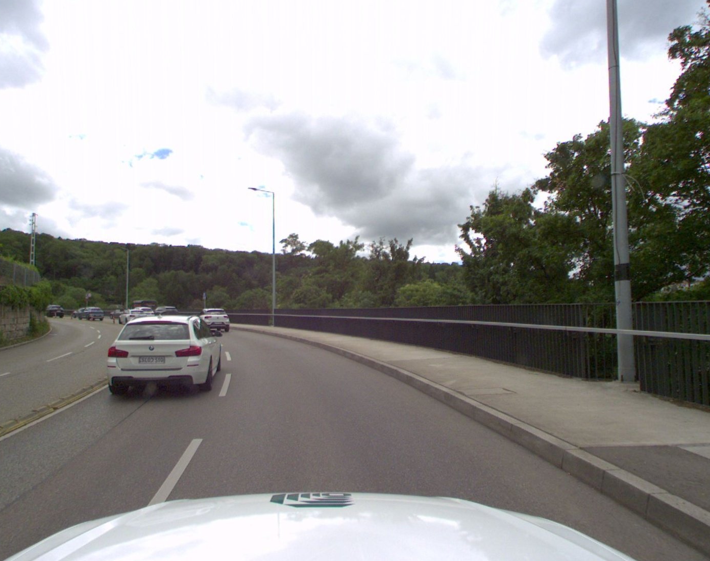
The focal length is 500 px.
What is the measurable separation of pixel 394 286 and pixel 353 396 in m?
19.1

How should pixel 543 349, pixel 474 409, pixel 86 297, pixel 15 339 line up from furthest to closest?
1. pixel 86 297
2. pixel 15 339
3. pixel 543 349
4. pixel 474 409

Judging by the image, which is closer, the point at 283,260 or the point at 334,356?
the point at 334,356

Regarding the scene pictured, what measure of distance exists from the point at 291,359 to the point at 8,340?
1483 centimetres

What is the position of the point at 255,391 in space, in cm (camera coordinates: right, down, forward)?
(-188, 204, 893)

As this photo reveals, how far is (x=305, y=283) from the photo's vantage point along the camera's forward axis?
151 feet

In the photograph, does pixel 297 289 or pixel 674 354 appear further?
pixel 297 289

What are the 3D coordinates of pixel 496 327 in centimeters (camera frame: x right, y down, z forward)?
(327, 113, 1203)

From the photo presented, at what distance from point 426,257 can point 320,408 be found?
70.8 ft

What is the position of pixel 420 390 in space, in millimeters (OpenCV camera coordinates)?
(1117, 1940, 8901)

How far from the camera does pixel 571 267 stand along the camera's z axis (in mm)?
15515

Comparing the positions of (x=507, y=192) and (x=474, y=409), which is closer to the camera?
(x=474, y=409)

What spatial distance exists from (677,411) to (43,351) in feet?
67.6

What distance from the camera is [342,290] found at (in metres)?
40.2

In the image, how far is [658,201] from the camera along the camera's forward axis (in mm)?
13791

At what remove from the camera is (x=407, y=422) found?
6.46 meters

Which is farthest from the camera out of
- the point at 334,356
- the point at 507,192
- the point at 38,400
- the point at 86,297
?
the point at 86,297

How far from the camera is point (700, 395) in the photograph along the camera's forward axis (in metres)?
6.64

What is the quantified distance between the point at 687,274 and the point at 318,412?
39.4 ft

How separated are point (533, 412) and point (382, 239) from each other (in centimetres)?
2404

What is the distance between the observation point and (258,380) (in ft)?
34.1

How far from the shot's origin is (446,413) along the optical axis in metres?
7.04

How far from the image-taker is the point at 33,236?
39399 mm
